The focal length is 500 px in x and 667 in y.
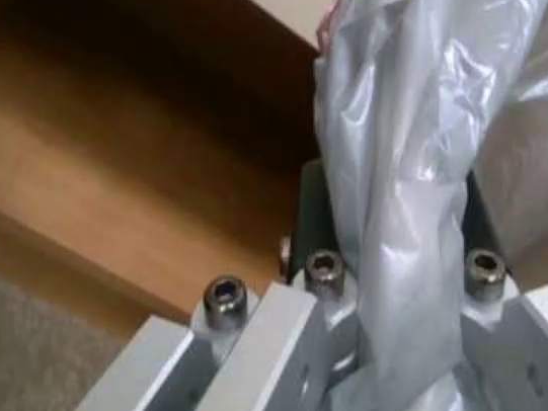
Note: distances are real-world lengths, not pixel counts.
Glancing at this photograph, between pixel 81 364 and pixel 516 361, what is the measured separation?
1.336ft

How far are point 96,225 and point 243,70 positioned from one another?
0.881 ft

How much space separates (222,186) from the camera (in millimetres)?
521

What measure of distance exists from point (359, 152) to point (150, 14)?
21.90 inches

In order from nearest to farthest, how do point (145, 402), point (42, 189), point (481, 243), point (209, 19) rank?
point (145, 402), point (481, 243), point (42, 189), point (209, 19)

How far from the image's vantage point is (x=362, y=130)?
0.103 meters

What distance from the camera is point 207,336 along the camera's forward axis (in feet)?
0.316

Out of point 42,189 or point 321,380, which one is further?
point 42,189

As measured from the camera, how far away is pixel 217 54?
62.1cm

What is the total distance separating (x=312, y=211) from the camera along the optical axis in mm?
119

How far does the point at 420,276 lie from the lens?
9.3 centimetres

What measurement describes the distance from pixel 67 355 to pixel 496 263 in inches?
15.94

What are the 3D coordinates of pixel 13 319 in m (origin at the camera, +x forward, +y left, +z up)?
(0.428, 0.206, -0.067)

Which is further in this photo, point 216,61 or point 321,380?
point 216,61

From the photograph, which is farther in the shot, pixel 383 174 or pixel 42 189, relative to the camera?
pixel 42 189

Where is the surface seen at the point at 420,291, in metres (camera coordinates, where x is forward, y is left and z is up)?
(0.093, -0.028, -0.012)

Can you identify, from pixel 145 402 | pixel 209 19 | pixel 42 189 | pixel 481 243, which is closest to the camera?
pixel 145 402

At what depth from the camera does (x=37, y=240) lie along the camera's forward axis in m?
0.400

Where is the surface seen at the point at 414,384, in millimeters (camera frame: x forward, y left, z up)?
(97, -28, -26)

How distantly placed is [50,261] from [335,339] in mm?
368

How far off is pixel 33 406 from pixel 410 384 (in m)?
0.381

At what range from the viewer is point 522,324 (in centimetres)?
8.4

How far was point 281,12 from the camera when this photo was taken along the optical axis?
0.927ft
